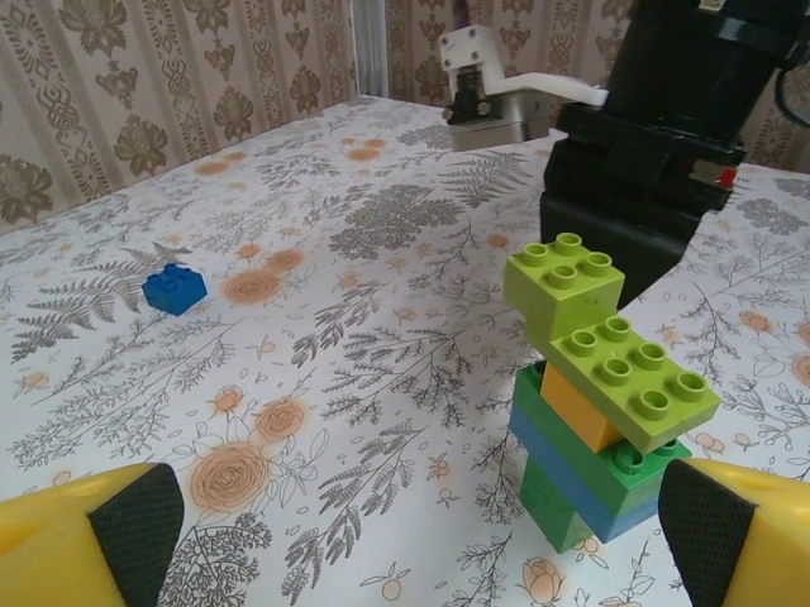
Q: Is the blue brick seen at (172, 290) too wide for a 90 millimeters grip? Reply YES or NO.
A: NO
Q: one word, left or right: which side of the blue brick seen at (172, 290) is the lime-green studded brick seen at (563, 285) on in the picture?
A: right
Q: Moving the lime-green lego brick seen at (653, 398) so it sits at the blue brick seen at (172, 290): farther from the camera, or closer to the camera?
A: farther
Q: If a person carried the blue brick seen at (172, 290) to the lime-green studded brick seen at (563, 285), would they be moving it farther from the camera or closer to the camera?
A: closer
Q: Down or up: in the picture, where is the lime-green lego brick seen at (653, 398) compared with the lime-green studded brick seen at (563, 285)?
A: down
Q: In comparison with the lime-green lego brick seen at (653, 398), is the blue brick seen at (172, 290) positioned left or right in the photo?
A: left
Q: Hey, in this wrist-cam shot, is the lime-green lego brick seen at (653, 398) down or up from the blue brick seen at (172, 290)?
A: down
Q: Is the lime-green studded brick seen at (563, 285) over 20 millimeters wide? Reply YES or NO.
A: YES
